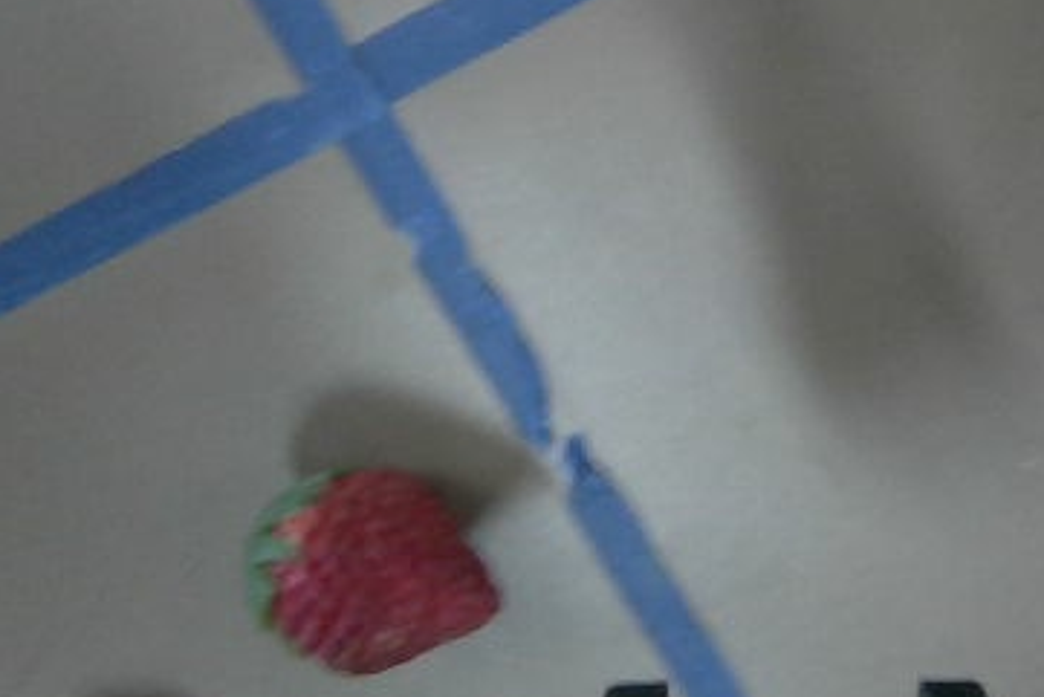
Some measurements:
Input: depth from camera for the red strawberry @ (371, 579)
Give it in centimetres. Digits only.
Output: 19.5
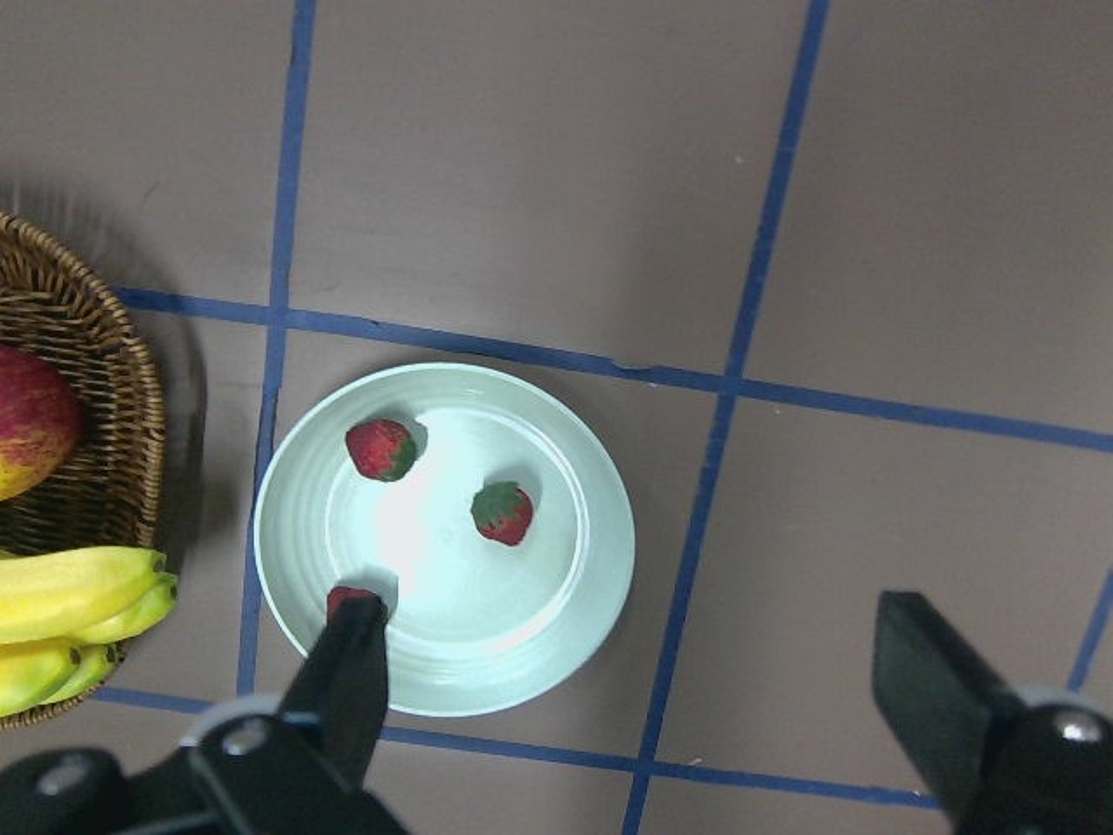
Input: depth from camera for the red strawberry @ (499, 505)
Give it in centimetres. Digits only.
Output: 42.2
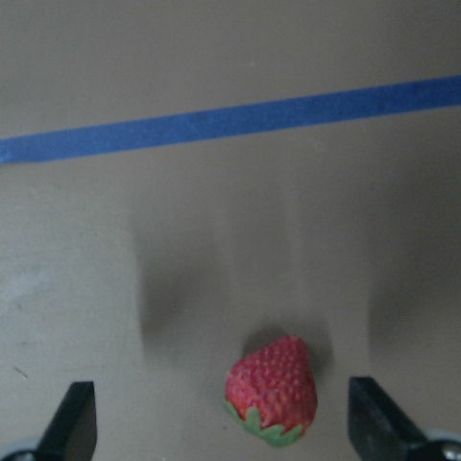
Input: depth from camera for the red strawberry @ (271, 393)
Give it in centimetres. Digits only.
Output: 15.0
